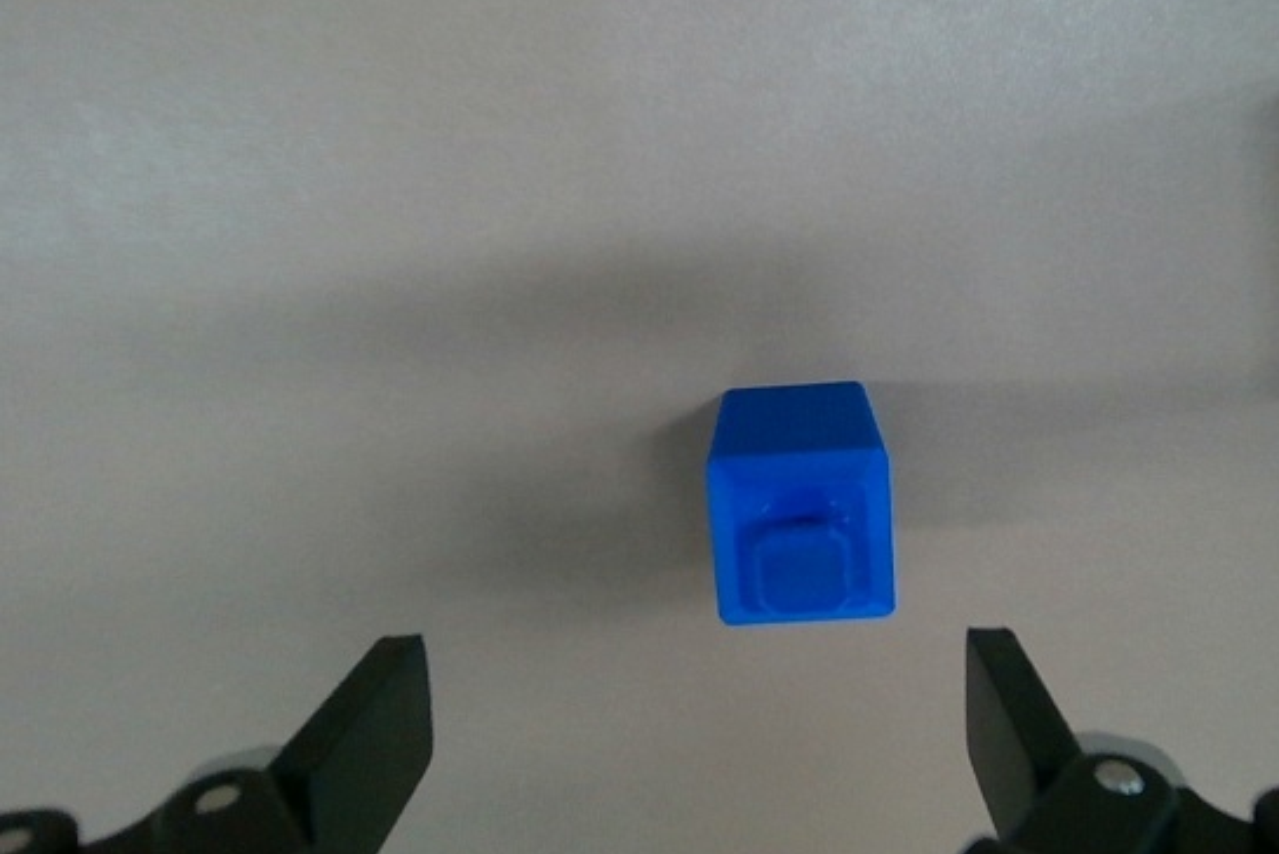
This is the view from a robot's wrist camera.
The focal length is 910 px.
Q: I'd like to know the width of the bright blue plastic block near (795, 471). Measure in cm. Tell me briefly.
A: My estimate is 4 cm.
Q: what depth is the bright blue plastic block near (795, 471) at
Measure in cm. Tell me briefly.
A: It's 22 cm away.
